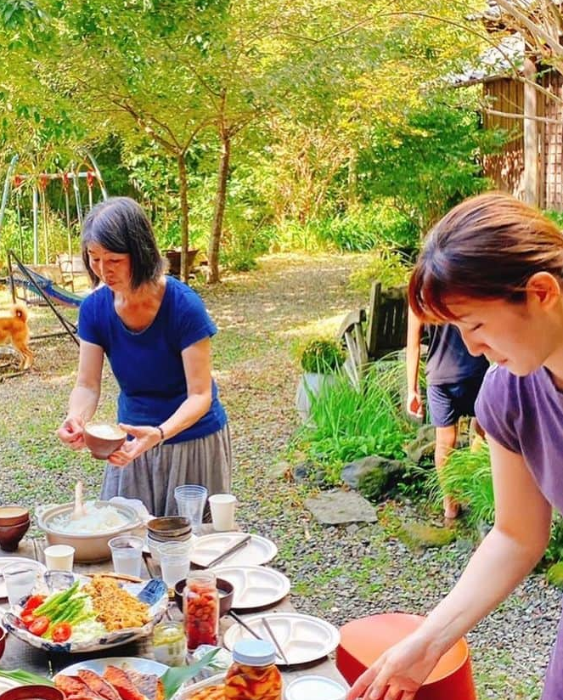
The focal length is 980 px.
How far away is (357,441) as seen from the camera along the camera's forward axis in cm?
659

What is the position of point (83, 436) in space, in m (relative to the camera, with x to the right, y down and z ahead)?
(-0.63, 0.27, 3.07)

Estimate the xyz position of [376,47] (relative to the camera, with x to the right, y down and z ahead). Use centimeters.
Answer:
(112, -357, 1176)

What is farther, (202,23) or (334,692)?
(202,23)

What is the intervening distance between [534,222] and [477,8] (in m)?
8.69

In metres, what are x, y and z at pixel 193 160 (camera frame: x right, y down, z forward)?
(-1.47, -3.14, 16.23)

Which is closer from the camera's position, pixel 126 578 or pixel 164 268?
pixel 126 578

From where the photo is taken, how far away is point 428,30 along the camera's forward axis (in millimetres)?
11346

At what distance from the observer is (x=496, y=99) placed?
1437 centimetres

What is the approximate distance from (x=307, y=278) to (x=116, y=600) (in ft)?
42.2

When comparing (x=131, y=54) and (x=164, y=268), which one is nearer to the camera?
(x=164, y=268)

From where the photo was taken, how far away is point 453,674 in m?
2.49

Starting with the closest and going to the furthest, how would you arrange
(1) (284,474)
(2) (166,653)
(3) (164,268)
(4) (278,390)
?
(2) (166,653), (3) (164,268), (1) (284,474), (4) (278,390)

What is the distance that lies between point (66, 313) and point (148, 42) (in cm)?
394

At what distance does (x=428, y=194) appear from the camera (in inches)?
569

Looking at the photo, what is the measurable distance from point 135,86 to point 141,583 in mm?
9846

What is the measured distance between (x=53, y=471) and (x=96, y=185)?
1143 centimetres

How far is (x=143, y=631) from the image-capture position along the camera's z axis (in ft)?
7.63

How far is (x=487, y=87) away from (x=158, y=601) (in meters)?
14.1

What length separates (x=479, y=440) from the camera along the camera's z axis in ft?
18.5

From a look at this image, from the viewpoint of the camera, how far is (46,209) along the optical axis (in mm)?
14110

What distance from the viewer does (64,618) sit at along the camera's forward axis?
2364 mm

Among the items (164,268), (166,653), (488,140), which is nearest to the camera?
(166,653)
